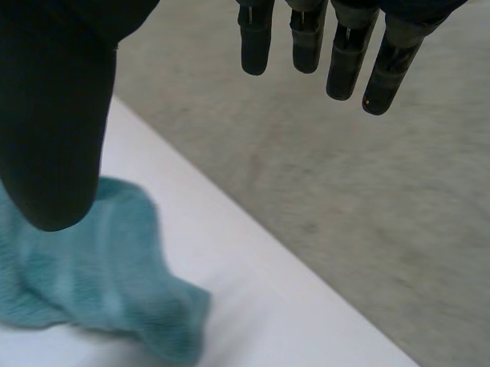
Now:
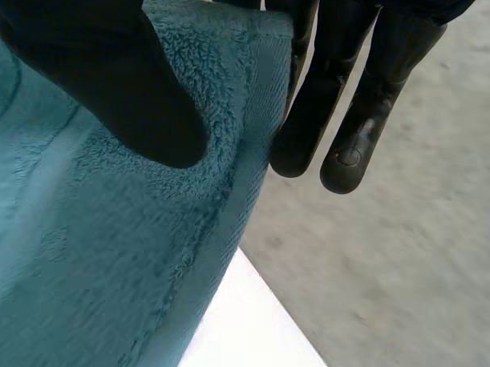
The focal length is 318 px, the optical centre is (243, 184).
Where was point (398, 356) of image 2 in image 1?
[448, 310]
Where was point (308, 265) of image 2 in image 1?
[344, 243]
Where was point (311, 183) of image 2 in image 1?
[330, 165]
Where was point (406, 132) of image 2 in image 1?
[412, 98]
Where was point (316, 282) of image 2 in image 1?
[355, 257]
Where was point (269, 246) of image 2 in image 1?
[304, 232]
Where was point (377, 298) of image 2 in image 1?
[416, 260]
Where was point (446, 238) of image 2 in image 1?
[471, 190]
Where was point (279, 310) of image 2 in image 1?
[326, 289]
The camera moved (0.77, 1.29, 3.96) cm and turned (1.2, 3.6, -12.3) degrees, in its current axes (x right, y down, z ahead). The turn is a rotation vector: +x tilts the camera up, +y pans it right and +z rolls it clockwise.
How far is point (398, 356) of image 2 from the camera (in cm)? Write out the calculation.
In image 1: (448, 310)
Lens distortion: small
Corrected for the turn = (448, 310) rotated by (-1.2, -3.6, 12.3) degrees = (392, 351)
Parallax in x = 392 - 398 = -6 px, too small to triangulate
Estimated depth: about 56.2 cm
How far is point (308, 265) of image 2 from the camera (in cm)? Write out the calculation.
In image 1: (344, 243)
Lens distortion: small
Corrected for the turn = (344, 243) rotated by (-1.2, -3.6, 12.3) degrees = (308, 267)
Parallax in y = 267 - 265 = 2 px, too small to triangulate
Estimated depth: about 62.8 cm
